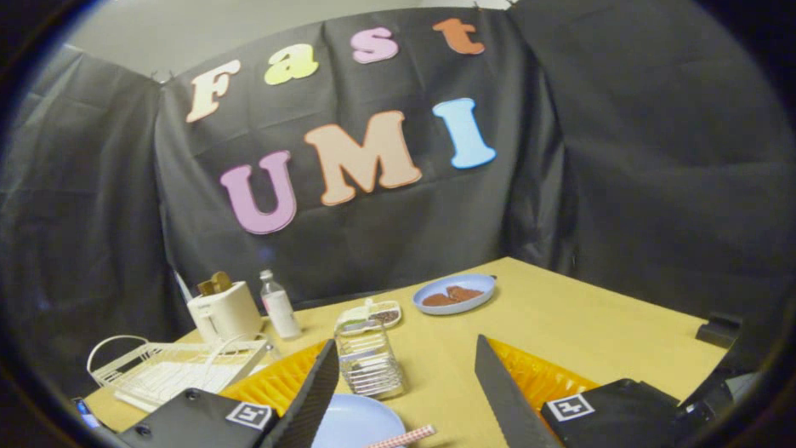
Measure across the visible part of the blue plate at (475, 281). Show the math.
Real size ≈ 19.0 cm
Edges: (414, 304), (494, 284)
Size in the image = √((494 - 414)² + (304 - 284)²) = 82 px
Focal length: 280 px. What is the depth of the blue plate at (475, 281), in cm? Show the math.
Distance from the camera = focal length × real size / size in the image = 280 × 19.0 / 82 = 64.9 cm
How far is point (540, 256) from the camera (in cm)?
90.5
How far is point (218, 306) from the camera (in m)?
0.51
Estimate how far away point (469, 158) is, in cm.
94.9
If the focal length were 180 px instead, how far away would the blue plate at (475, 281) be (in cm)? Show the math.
Distance from the camera = focal length × real size / size in the image = 180 × 19.0 / 82 = 41.7 cm
